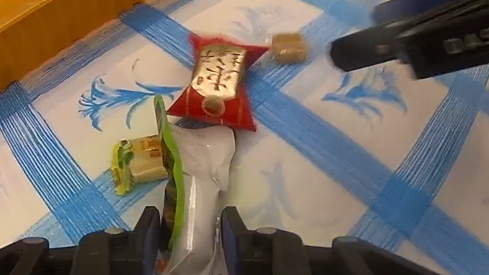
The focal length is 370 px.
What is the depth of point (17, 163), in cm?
20.4
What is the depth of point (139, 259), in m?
0.093
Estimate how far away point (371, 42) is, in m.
0.168
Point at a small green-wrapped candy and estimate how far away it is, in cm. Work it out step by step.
Pixel: (143, 158)
Endpoints: (133, 138), (141, 184)
Span in pixels = √((141 - 133)² + (184 - 138)²) = 47 px
Real span ≈ 2.5 cm
Distance from the camera = focal length · real span / span in pixels = 370 · 2.5 / 47 = 19.7 cm
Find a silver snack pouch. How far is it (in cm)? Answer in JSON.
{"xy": [202, 187], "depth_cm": 14.8}
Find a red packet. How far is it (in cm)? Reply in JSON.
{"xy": [219, 81], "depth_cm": 19.2}
